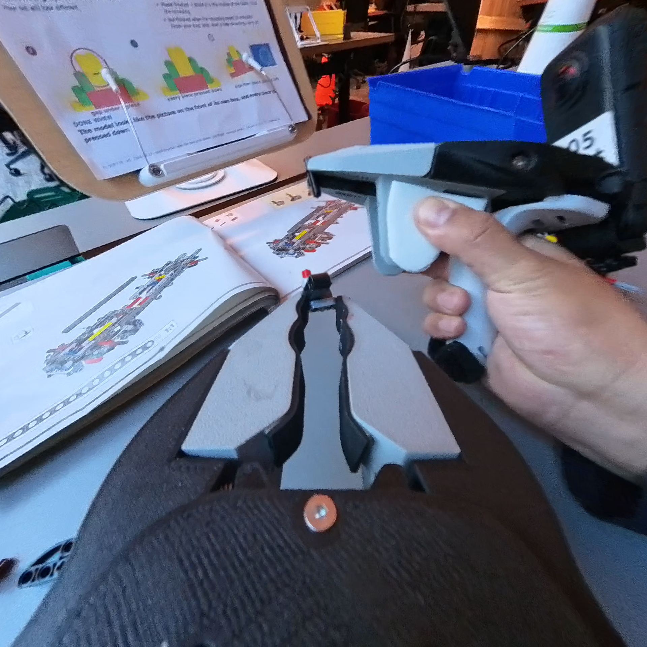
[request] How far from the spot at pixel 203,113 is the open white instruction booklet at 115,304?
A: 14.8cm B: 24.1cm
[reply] B
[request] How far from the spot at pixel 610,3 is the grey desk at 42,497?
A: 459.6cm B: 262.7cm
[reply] A
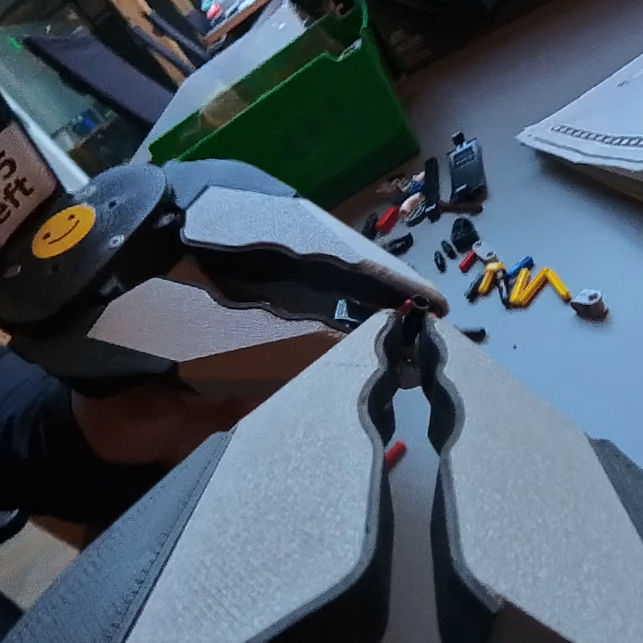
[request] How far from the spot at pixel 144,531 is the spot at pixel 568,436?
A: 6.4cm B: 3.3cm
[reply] A
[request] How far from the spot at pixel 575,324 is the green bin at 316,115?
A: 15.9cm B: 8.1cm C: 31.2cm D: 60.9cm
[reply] C
